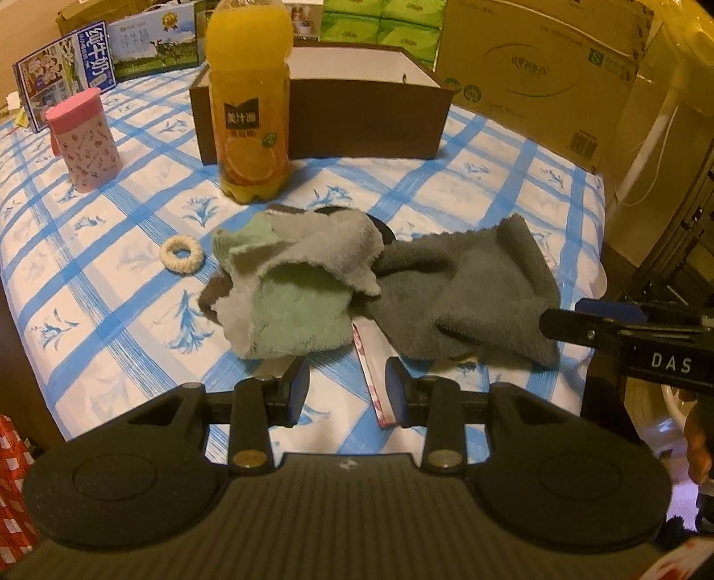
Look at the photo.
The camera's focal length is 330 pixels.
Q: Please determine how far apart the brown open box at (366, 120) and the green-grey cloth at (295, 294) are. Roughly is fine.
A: approximately 28 cm
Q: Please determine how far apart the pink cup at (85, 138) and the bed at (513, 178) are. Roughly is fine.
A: approximately 64 cm
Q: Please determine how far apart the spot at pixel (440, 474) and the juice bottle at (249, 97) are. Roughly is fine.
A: approximately 33 cm
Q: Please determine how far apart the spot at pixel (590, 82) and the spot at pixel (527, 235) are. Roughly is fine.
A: approximately 45 cm
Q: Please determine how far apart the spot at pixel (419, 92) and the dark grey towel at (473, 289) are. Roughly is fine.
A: approximately 27 cm
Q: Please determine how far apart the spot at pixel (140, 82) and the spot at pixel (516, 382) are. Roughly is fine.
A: approximately 104 cm
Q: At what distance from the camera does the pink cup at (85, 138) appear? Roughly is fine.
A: approximately 31 cm
